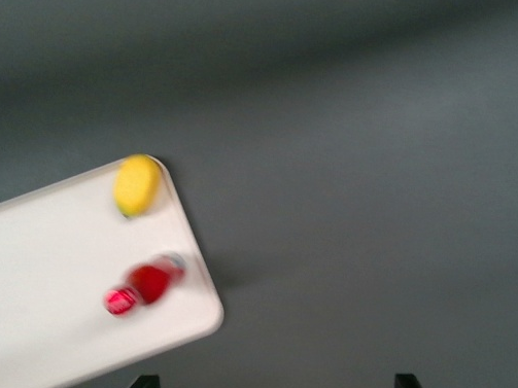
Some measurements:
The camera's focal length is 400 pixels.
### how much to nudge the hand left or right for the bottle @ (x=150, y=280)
Left by 15.2 centimetres

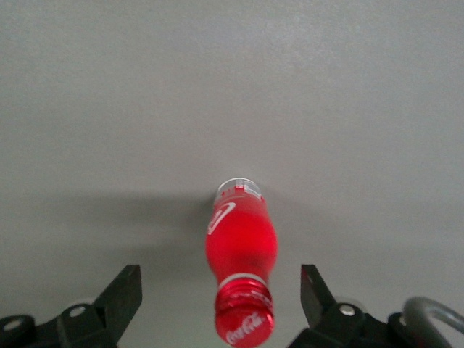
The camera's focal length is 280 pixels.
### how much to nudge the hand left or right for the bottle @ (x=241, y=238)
Right by 1.3 centimetres

